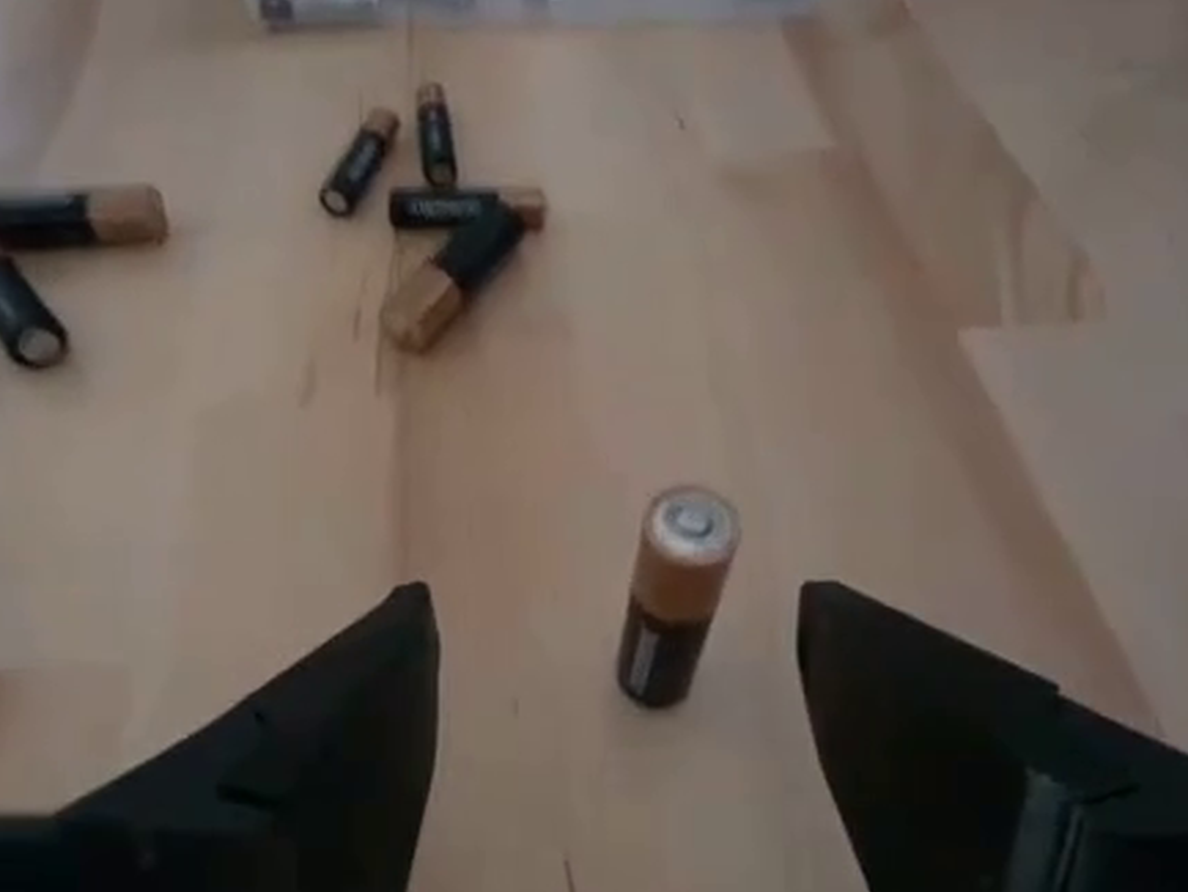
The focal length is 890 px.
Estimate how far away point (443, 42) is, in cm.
31.4
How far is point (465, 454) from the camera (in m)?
0.198
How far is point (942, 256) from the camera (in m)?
0.239
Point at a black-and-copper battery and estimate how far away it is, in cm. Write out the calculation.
Pixel: (687, 550)
Edges: (631, 583), (715, 610)
Apparent span = √((715 - 631)² + (610 - 583)²) = 88 px
Physical span ≈ 1.3 cm
Depth = focal length × physical span / apparent span = 890 × 1.3 / 88 = 13.1 cm
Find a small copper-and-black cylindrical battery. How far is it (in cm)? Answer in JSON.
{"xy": [363, 160], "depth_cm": 25.5}
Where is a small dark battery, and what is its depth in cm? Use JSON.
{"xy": [437, 138], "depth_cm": 25.9}
